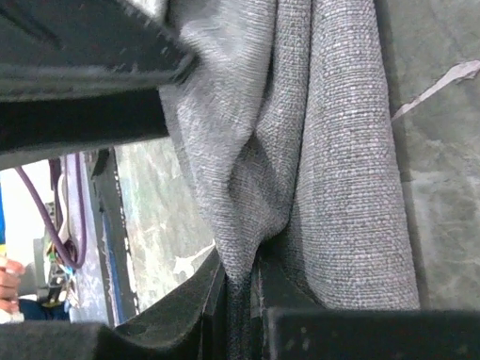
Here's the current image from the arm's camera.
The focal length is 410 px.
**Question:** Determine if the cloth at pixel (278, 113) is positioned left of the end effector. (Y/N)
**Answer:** N.

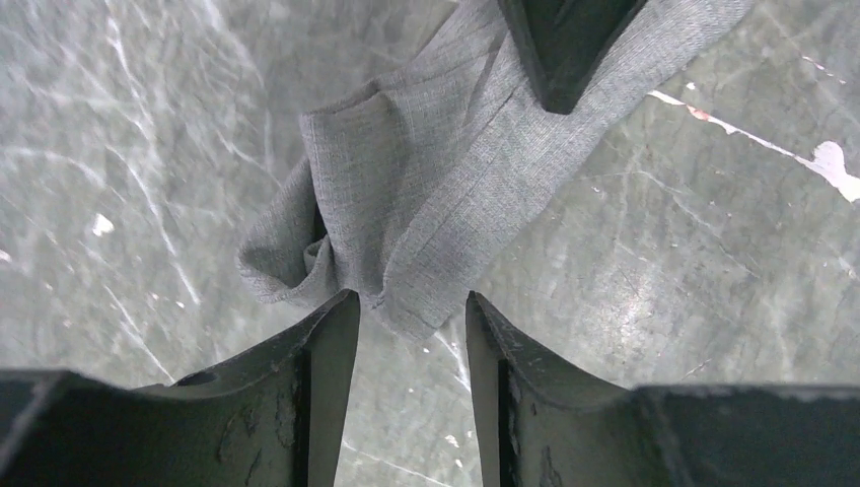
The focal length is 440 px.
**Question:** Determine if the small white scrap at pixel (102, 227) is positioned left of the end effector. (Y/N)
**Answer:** Y.

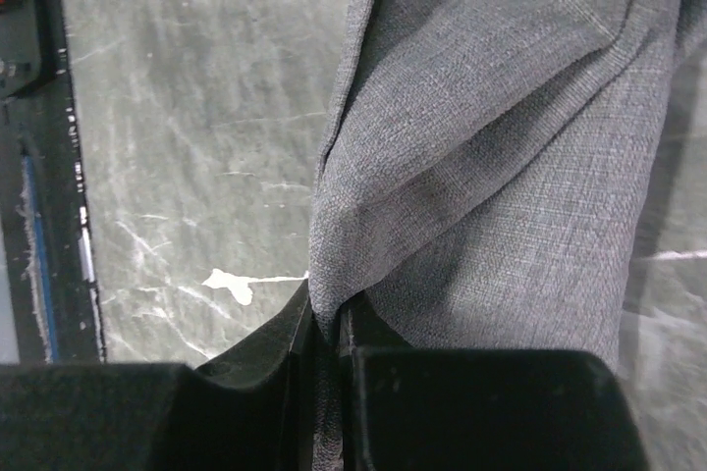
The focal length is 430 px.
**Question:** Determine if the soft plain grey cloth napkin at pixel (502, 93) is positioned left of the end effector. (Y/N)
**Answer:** N.

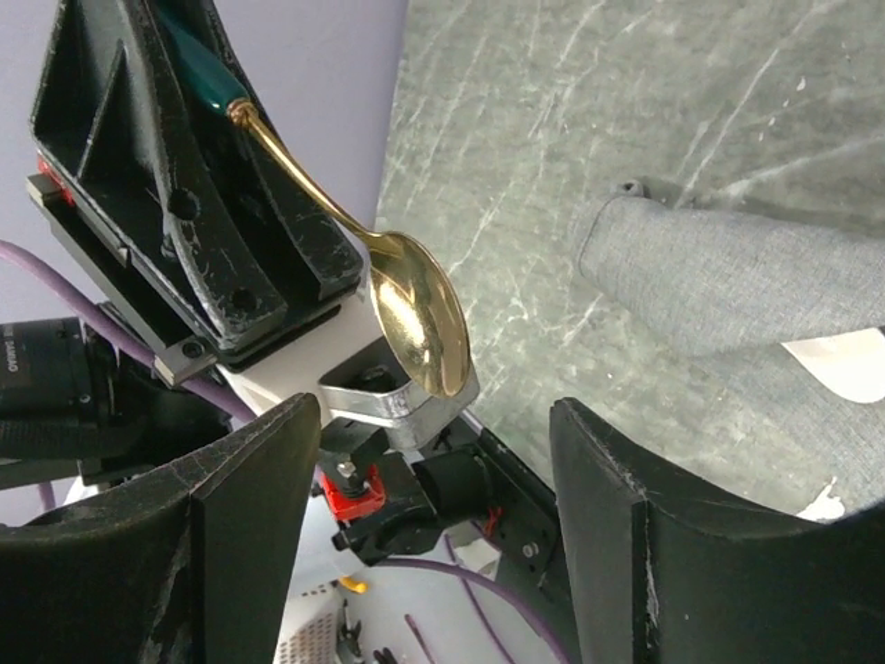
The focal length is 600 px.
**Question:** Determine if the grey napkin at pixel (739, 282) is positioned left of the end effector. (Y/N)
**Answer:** N.

